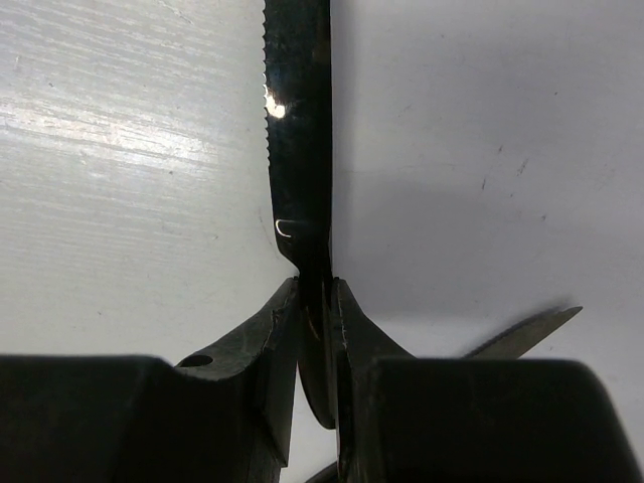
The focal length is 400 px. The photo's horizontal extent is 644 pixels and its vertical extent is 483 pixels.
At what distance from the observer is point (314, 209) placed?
12.6 centimetres

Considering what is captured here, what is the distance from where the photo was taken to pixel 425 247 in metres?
0.149

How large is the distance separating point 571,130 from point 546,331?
0.283 ft

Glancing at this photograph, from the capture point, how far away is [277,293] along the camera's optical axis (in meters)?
0.126

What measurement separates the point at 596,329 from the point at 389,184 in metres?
0.120

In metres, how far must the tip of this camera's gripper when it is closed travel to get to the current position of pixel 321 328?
0.016

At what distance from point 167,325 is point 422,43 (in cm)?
13.9

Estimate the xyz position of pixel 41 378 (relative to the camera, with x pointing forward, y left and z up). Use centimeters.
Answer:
(3.3, 2.4, -1.2)

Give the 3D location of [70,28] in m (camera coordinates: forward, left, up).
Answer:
(0.108, 0.072, 0.058)

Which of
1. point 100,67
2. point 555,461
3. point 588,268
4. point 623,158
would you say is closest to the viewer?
point 555,461

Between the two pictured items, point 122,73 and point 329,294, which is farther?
point 329,294

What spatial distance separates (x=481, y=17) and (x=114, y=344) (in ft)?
0.589

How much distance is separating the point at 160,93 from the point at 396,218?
0.284ft

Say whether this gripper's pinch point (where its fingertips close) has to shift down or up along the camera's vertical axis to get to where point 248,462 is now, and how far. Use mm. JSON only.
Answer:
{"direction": "down", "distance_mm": 20}

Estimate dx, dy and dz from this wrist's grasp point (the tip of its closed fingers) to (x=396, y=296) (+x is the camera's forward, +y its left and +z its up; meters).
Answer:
(0.010, -0.032, -0.004)

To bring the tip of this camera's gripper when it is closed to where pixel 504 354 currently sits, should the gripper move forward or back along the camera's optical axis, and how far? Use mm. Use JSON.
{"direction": "forward", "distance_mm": 23}

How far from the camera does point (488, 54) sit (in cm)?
11.7

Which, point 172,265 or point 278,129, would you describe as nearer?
point 278,129

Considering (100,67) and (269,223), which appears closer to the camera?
(100,67)

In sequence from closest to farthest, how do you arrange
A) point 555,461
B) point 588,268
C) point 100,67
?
point 555,461 → point 100,67 → point 588,268

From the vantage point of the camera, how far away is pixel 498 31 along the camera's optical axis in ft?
0.373

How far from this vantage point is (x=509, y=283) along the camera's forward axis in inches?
6.25

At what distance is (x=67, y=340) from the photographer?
16.2 cm

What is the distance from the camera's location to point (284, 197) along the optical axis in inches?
4.90

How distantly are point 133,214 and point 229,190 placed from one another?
0.035 metres

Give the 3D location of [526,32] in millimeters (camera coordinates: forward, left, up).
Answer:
(114, -57, 60)

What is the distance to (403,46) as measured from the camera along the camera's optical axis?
11.5cm
